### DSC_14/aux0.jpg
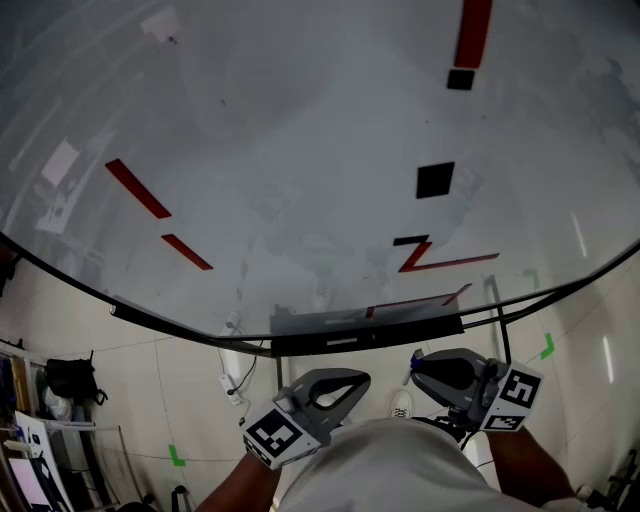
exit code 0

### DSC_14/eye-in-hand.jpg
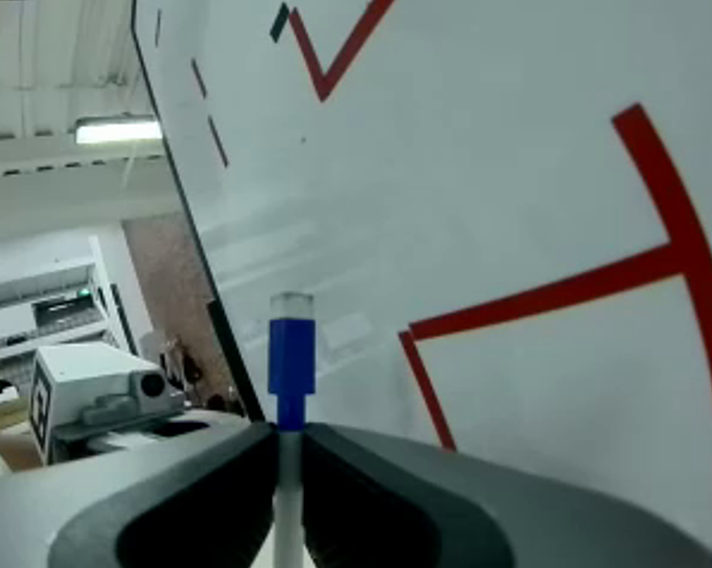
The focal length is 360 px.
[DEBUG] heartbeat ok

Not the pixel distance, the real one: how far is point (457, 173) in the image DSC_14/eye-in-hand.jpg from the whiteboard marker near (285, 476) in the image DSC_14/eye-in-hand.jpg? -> I get 5.1 inches.
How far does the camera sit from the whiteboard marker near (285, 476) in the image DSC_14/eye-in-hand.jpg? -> 4.3 inches, roughly.
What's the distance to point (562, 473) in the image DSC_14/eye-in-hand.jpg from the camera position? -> Its depth is about 5.9 inches.
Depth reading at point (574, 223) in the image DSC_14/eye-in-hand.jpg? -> Estimated at 4.6 inches.
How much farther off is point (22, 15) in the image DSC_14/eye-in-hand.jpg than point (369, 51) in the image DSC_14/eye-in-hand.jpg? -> Point (22, 15) in the image DSC_14/eye-in-hand.jpg is farther by 32.2 inches.
